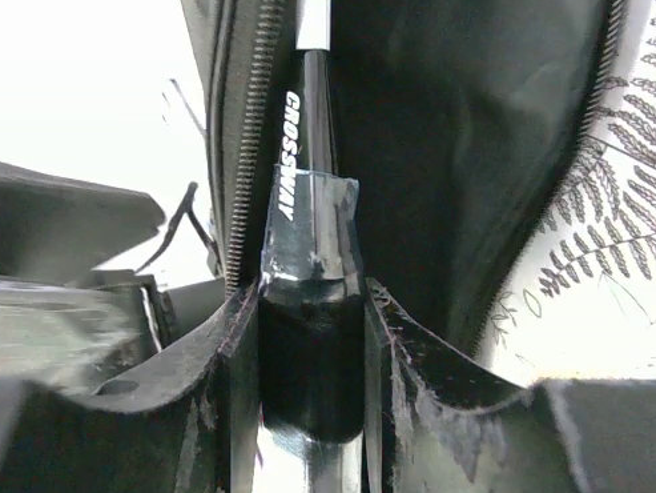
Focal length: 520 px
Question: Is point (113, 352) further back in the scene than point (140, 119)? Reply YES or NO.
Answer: NO

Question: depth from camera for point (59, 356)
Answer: 5.0 inches

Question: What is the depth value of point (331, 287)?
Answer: 4.6 inches

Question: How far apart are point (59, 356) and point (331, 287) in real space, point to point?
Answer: 2.8 inches

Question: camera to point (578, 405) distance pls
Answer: 1.3 inches

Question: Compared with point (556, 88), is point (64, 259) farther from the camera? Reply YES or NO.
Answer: YES

